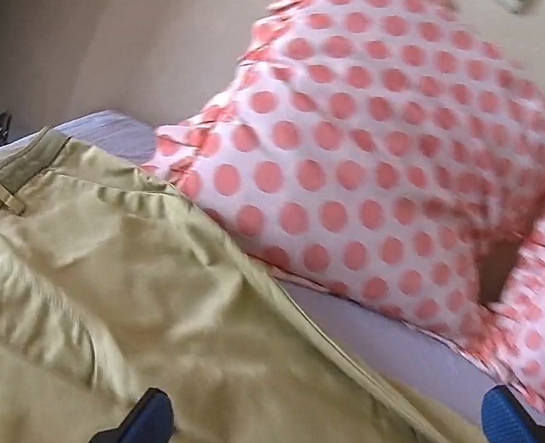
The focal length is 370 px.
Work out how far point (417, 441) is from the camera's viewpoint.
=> Estimated at 0.235 metres.
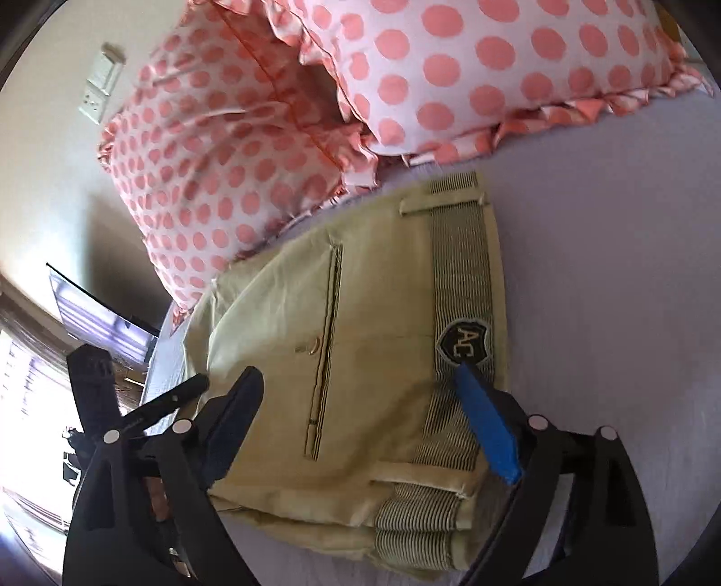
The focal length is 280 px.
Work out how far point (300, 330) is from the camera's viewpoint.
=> Estimated at 0.180 metres.
